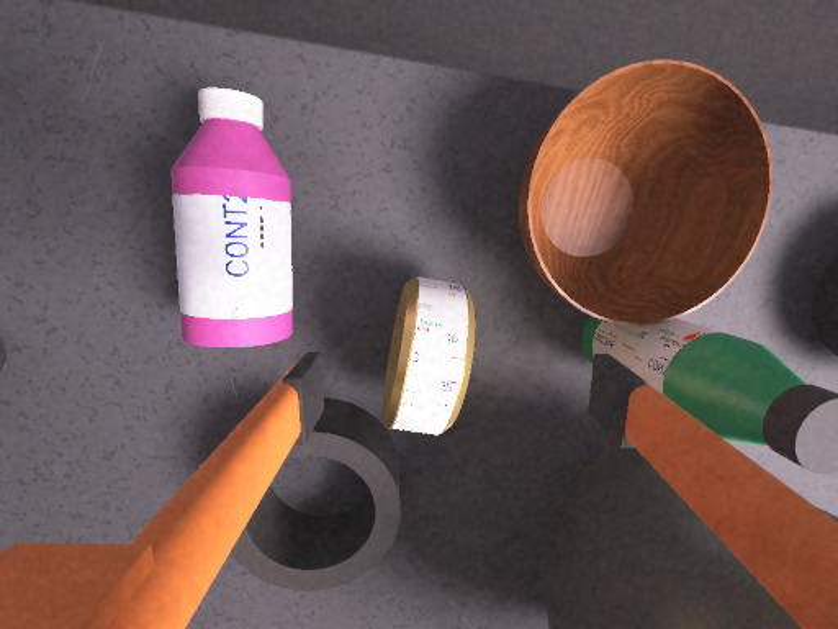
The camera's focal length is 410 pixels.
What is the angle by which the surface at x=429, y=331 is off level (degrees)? around 31°
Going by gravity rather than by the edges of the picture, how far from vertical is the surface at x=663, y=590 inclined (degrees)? around 7°
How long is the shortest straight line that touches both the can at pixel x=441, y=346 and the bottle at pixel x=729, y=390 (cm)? around 9.5 cm
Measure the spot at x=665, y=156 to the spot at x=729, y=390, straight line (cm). around 14.6 cm
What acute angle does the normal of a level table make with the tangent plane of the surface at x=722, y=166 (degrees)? around 16°
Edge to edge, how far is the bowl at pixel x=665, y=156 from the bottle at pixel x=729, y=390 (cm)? around 0.5 cm
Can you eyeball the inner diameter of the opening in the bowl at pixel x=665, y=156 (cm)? around 12.2 cm
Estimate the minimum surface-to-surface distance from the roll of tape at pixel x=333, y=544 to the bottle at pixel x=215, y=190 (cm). around 5.2 cm
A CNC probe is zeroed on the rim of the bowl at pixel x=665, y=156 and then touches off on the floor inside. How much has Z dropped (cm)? around 6.5 cm
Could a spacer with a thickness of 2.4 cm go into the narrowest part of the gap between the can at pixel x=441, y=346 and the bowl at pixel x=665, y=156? yes
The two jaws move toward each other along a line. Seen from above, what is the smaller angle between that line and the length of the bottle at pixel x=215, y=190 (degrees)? around 87°
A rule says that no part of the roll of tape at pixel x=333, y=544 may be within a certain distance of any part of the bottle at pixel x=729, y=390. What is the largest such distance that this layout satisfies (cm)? around 14.8 cm
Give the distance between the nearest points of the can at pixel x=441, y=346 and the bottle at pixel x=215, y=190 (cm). around 6.0 cm
